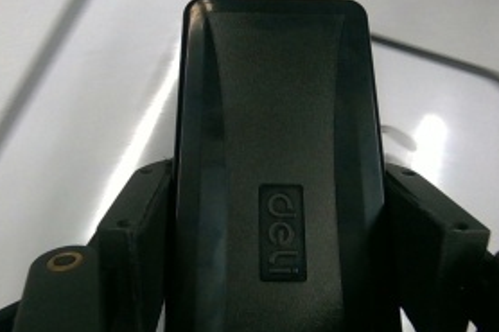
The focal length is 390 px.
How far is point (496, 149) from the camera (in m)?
0.122
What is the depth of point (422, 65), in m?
0.131
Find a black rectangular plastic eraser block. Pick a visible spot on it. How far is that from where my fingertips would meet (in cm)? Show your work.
Where the fingertips would meet: at (274, 187), depth ≈ 11.2 cm
Black rectangular plastic eraser block: at (282, 300), depth ≈ 7.1 cm
Ahead = object depth − fingertip depth = 7.1 − 11.2 = -4.1 cm
Right of the fingertips ≈ -0.2 cm
Down from the fingertips ≈ 1.8 cm
Distance = √(ahead² + right² + down²) = √((-4.1)² + (-0.2)² + 1.8²) = 4.5 cm
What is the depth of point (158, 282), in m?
0.073
